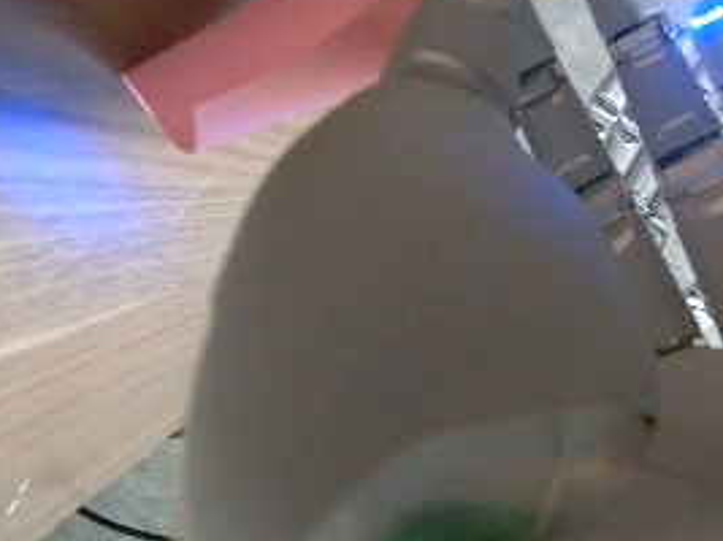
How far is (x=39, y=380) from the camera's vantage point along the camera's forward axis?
0.192 meters

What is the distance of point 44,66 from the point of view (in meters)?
0.119

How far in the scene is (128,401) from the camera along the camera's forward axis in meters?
0.266

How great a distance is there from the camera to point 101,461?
283mm

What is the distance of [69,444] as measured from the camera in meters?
0.241

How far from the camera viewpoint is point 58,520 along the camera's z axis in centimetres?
28.0

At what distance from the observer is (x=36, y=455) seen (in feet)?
0.729
